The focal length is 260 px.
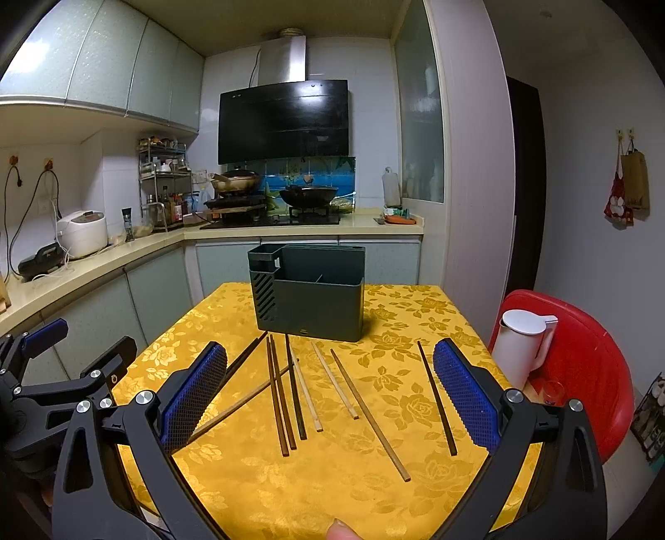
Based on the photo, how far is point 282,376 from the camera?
36.9cm

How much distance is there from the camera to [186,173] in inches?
57.77

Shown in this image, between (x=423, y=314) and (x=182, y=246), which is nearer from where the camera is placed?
(x=423, y=314)

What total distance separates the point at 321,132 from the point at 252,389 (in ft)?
4.78

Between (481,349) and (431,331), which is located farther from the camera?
(431,331)

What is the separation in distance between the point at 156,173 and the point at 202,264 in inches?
24.90

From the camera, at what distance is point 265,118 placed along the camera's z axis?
4.427ft

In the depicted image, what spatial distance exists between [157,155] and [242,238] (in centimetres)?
87.2

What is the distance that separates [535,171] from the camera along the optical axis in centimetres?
142.7

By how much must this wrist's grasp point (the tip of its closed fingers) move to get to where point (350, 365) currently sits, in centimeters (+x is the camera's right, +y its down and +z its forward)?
(3.2, 11.4, 26.6)

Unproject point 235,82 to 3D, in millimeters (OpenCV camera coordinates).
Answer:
(-675, -1362, 1364)

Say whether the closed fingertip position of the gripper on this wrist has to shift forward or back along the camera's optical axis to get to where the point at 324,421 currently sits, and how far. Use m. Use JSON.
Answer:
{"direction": "forward", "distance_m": 0.155}

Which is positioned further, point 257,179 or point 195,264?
point 257,179

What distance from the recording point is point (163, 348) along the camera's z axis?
16.31 inches

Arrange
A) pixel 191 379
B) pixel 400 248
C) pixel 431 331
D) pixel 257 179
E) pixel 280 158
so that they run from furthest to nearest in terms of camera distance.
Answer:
pixel 280 158 → pixel 257 179 → pixel 400 248 → pixel 431 331 → pixel 191 379

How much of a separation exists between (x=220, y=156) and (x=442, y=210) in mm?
1362

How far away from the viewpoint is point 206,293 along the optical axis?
4.155 ft

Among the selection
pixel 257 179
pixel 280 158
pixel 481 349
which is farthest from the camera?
pixel 280 158

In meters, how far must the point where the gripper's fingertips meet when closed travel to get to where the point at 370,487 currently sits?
0.20

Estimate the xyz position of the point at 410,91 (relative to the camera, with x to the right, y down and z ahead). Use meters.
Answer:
(0.449, -1.011, 1.111)

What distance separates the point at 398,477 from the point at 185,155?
80.12 inches

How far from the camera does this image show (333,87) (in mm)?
1275

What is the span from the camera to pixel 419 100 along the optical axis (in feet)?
3.27

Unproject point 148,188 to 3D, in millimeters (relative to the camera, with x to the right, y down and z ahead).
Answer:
(-1131, -522, 1237)

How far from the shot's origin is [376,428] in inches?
10.53

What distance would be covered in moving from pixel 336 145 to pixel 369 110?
1.245ft

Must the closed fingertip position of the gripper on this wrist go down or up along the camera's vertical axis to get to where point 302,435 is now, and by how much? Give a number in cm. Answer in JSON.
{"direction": "down", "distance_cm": 15.6}
